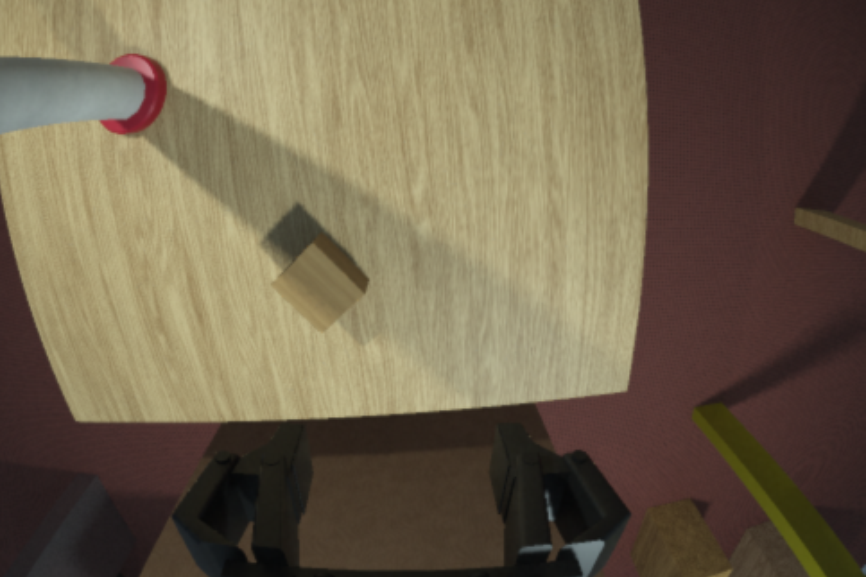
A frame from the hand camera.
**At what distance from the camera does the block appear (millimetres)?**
414

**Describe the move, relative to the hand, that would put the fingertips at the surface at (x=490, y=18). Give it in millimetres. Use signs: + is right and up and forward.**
(+87, +214, +339)

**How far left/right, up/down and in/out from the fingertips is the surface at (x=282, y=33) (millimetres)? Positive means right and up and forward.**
(-116, +203, +341)

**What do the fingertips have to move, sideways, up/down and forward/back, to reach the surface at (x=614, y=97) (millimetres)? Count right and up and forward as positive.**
(+219, +146, +334)

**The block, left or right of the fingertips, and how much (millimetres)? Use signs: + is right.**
-75

